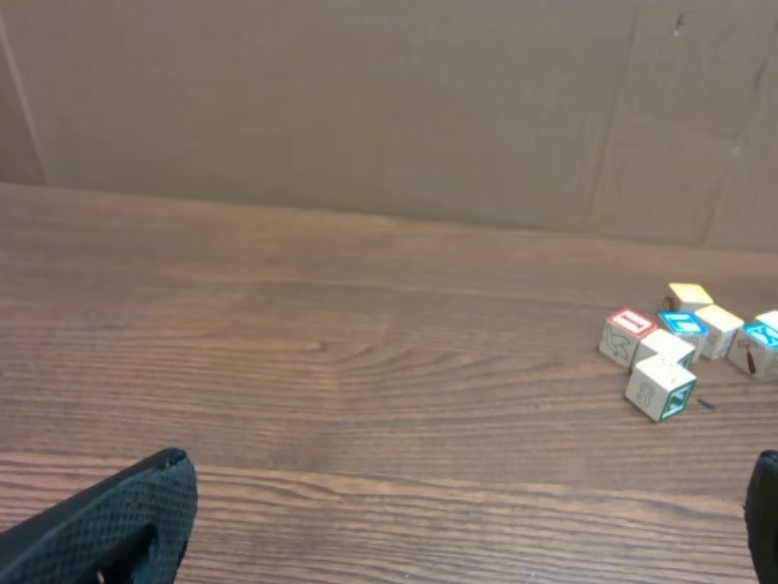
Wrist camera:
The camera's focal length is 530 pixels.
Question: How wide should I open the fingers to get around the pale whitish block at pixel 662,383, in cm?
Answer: 4.1

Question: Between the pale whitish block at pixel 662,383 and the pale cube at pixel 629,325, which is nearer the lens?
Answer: pale whitish block

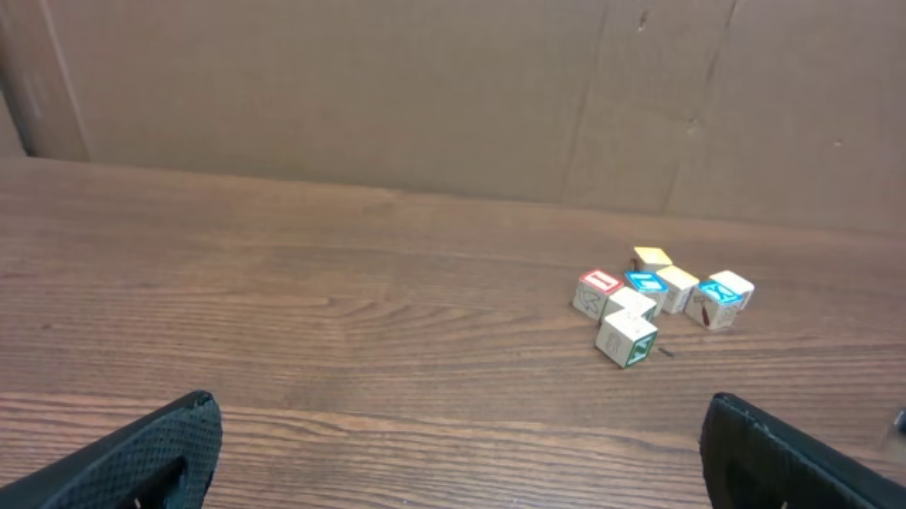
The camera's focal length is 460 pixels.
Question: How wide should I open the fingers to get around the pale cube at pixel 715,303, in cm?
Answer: 4.2

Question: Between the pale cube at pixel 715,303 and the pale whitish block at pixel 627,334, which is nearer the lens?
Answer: pale whitish block

